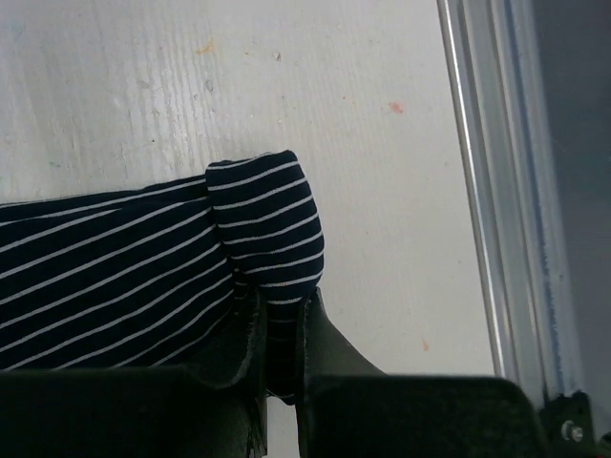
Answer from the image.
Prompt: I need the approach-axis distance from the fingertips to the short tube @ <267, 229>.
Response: about 0.6 centimetres

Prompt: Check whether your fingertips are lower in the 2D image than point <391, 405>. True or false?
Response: false

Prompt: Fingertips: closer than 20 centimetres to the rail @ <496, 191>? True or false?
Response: true

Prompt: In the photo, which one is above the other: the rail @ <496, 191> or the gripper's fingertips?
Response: the rail @ <496, 191>

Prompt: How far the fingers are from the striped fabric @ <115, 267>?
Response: about 6.4 centimetres

